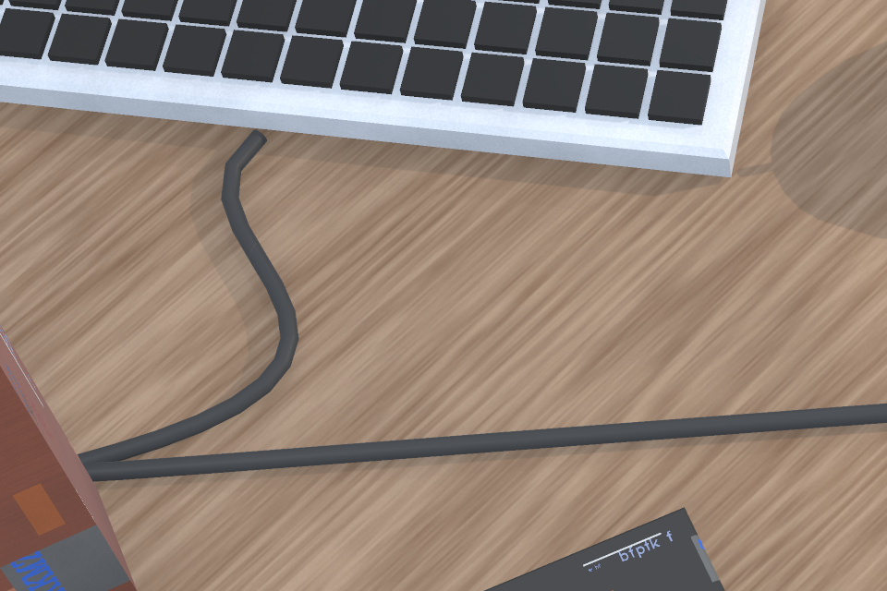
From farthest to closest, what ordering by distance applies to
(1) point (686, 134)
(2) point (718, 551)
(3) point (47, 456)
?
(1) point (686, 134)
(2) point (718, 551)
(3) point (47, 456)

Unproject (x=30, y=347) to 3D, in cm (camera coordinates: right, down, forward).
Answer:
(-12.4, 1.6, 81.3)

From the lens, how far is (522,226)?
31.82 inches

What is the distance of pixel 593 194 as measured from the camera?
0.810 metres

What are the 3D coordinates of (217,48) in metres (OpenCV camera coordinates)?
(-0.070, -0.076, 0.837)

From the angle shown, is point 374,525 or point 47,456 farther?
point 374,525

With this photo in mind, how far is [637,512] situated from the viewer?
75.6 cm

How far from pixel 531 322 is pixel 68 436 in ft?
0.457

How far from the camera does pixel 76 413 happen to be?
0.799m

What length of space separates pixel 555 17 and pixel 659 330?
106 millimetres

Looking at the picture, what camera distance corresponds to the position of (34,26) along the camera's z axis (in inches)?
33.57

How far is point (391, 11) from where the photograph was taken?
83.4cm

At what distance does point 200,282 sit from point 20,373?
0.124 m

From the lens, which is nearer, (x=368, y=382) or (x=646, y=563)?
(x=646, y=563)

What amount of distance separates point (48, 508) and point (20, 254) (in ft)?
0.460

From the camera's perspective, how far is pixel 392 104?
32.30 inches

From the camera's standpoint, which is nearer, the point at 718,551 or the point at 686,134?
the point at 718,551

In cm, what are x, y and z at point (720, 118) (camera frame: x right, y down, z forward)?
(8.1, -5.2, 80.0)

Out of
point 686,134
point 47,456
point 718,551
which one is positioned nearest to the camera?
point 47,456

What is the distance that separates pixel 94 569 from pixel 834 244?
232 mm

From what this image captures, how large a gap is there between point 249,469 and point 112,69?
0.144m

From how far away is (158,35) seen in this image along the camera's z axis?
0.843m

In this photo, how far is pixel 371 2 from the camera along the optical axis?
83.7cm
